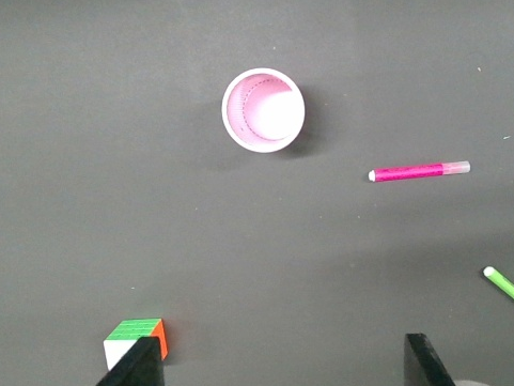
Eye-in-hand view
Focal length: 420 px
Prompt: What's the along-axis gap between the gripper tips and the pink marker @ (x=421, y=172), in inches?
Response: 15.6 inches

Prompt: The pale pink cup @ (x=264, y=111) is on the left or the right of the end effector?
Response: left

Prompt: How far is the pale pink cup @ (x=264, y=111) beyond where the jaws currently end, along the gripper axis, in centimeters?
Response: 39.4 centimeters

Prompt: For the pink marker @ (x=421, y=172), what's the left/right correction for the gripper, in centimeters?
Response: right by 15.7 centimeters

